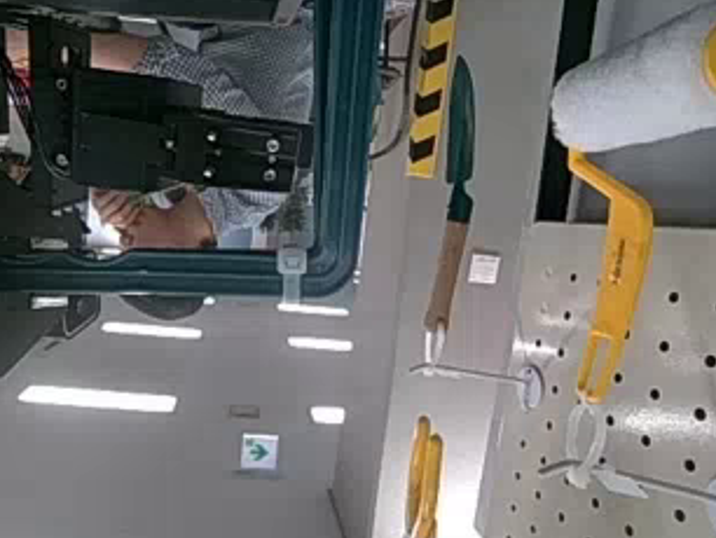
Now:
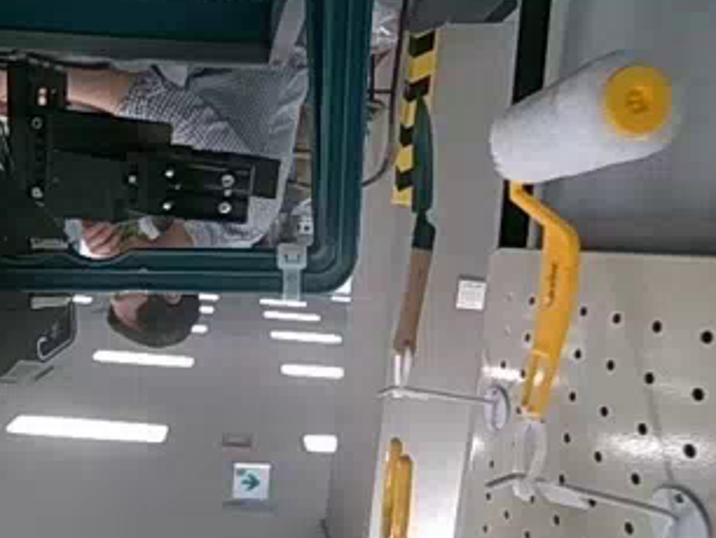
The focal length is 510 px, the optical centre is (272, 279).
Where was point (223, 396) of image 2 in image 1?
[232, 368]
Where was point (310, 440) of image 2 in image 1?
[317, 412]
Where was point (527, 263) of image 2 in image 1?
[569, 237]
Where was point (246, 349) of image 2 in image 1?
[255, 321]
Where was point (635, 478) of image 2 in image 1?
[689, 465]
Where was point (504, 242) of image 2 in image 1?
[540, 215]
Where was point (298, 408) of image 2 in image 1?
[306, 380]
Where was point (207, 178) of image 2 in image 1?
[251, 143]
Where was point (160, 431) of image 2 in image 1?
[169, 402]
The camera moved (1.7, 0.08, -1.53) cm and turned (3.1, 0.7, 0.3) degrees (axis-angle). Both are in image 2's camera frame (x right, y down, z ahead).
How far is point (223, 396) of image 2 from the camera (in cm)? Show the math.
Same point in image 1: (232, 368)
Lens distortion: small
With the camera's turn undone = (232, 368) rotated by (-3.1, -0.7, -0.3) degrees = (226, 397)
Shift in x = 226 - 223 = 3 px, too small to triangulate
Estimated depth: about 355.3 cm
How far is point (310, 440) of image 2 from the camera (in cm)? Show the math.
Same point in image 1: (317, 412)
Lens distortion: small
With the camera's turn undone = (317, 412) rotated by (-3.1, -0.7, -0.3) degrees = (312, 442)
Shift in x = 312 - 310 = 2 px, too small to triangulate
Estimated depth: about 331.9 cm
